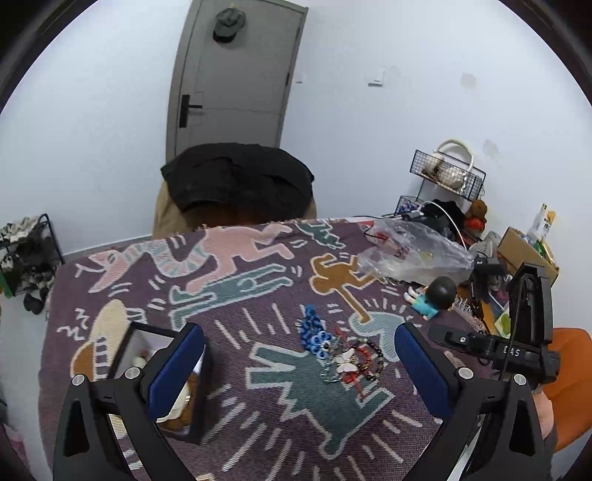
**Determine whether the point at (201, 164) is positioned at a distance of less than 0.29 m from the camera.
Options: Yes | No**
No

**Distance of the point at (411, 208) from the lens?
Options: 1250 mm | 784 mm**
784 mm

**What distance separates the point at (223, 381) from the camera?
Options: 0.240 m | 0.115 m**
0.240 m

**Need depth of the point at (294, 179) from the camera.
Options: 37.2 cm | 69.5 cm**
69.5 cm

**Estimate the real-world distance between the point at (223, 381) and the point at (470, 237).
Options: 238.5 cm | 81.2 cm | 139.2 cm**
81.2 cm

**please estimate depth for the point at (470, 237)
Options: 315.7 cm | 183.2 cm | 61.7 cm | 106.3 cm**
61.7 cm

